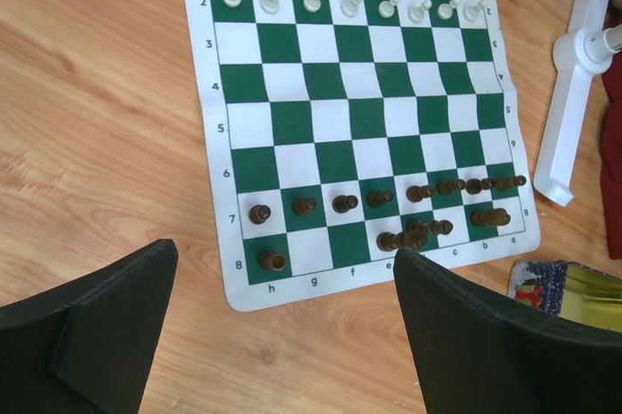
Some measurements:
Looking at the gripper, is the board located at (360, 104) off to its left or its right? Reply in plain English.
Going by the photo, right.

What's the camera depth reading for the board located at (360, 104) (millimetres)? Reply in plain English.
I'd say 350mm.

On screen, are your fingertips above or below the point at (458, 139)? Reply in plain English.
The fingertips appear below the point at (458, 139) in the frame.

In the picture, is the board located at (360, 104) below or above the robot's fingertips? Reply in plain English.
In the picture, the board located at (360, 104) is above the robot's fingertips.

